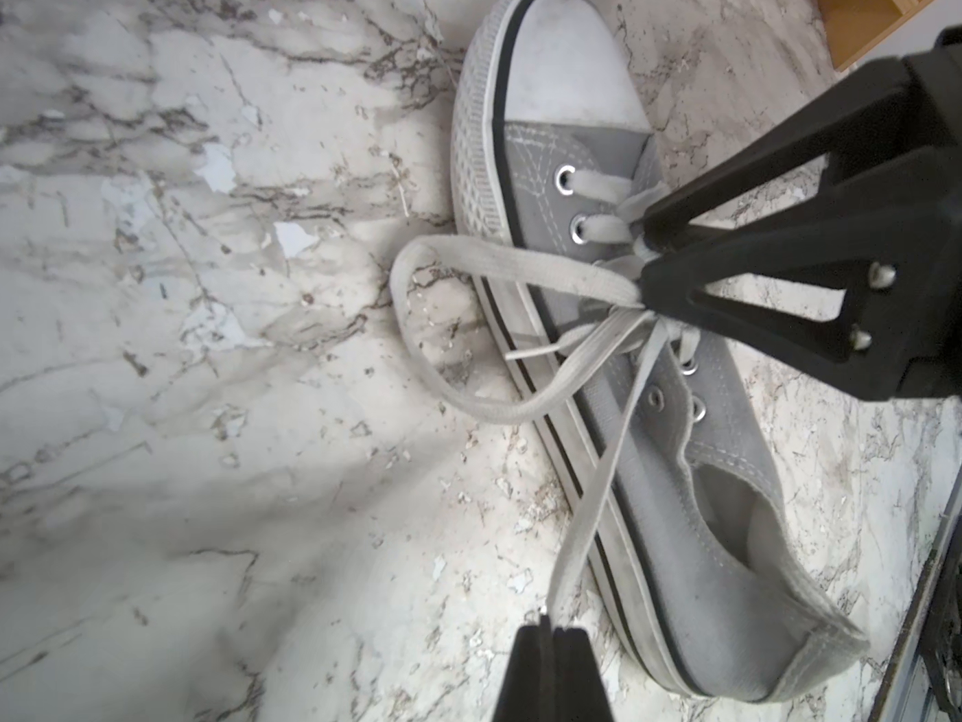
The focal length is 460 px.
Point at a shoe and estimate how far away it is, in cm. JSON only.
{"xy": [634, 394], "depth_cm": 14.3}
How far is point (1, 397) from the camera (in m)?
0.093
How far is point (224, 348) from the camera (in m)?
0.118
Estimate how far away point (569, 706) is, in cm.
7.1
